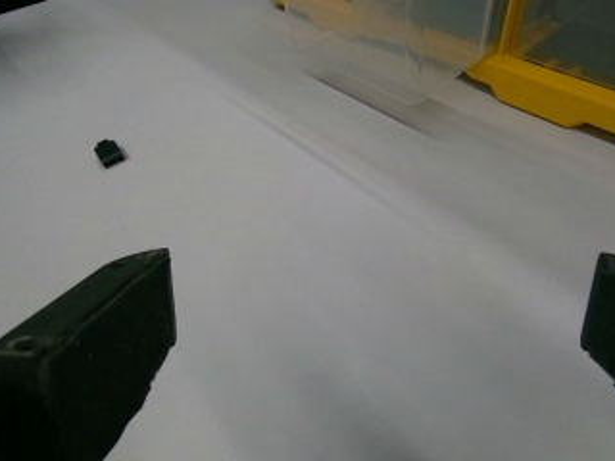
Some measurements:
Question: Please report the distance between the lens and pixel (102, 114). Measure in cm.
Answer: 32.6 centimetres

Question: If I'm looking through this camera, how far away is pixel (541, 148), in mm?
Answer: 234 millimetres

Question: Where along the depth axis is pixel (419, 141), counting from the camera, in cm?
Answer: 25.4 centimetres

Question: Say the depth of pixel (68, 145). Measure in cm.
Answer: 30.6 centimetres

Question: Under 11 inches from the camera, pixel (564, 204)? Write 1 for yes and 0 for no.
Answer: 1

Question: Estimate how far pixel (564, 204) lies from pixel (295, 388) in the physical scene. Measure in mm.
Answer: 161 millimetres

